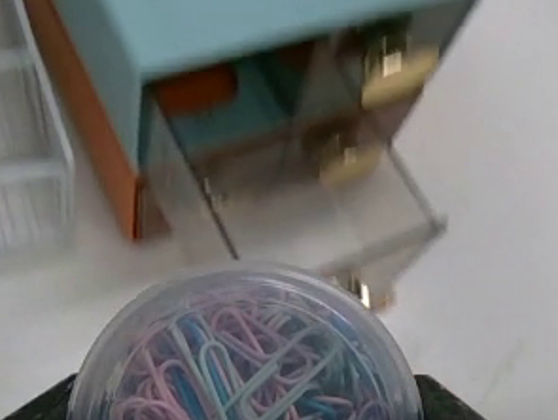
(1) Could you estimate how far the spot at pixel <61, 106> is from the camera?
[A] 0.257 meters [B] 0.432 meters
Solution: [B]
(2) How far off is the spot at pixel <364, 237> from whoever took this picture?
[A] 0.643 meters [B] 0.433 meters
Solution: [B]
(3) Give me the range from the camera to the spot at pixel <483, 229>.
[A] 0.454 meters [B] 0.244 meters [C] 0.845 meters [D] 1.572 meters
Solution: [A]
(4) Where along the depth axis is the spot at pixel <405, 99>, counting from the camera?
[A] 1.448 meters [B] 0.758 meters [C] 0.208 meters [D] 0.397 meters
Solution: [D]
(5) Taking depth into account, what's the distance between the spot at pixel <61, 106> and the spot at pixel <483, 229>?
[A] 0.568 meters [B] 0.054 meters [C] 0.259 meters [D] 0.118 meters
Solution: [C]
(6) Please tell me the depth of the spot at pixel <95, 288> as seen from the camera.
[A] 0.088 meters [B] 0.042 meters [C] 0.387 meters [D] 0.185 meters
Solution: [C]
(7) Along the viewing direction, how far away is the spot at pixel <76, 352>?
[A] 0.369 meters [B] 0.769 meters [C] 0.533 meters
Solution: [A]
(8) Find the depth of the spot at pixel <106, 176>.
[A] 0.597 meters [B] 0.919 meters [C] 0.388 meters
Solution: [C]
